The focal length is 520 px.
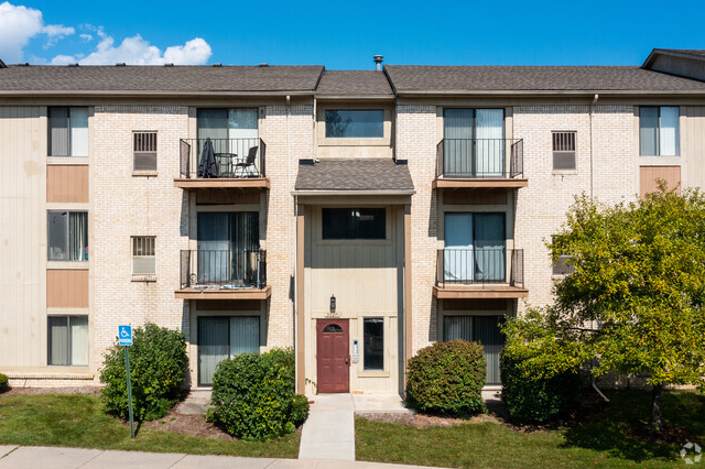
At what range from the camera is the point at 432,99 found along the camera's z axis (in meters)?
15.8

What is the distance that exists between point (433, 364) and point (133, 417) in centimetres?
781

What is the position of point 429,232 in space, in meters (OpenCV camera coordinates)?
(2.33, -0.05, 15.69)

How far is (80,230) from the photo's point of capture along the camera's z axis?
51.8 ft

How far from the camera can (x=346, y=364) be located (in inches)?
613

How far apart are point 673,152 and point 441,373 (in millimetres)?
10102

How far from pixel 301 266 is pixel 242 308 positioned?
228cm

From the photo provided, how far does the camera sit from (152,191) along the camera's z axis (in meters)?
15.7

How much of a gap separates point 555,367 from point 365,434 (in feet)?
15.7

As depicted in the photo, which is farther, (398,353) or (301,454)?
(398,353)

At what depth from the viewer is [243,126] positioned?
16012 mm

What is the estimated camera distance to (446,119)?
52.4 ft

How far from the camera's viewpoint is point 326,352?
1559 cm

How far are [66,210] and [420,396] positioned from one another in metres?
11.8

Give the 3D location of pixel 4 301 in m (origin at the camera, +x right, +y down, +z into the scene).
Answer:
(-10.50, 2.01, 15.58)

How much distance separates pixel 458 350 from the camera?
45.5ft

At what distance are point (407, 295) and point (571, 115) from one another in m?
7.58

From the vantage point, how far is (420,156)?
15747 mm

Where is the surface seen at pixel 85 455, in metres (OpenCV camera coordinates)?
(-5.82, 4.81, 11.23)

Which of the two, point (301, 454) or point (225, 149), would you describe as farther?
point (225, 149)

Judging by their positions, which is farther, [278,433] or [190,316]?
[190,316]
